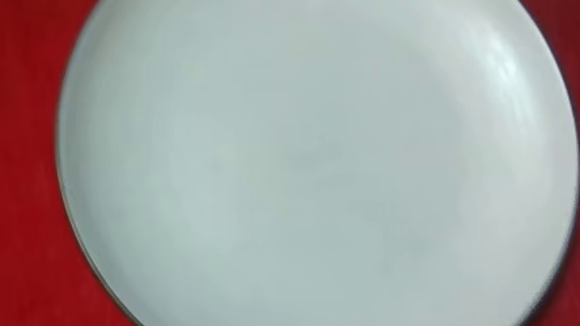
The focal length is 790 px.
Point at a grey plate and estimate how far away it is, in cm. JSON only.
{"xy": [309, 142], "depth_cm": 35.1}
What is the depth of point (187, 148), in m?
0.345
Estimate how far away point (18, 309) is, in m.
0.331
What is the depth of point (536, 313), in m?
0.343
